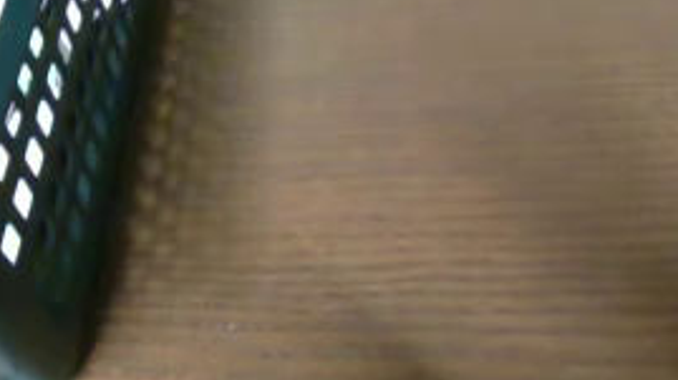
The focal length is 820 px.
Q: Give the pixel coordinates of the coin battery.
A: I'd need a view that shows the coin battery, and this one doesn't.
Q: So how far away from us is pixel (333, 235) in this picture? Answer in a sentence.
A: It's roughly 242 mm from the lens.
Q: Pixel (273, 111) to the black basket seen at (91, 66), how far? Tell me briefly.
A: approx 62 mm
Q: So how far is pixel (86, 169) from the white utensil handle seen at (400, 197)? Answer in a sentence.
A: I'd need a view that shows the white utensil handle, and this one doesn't.
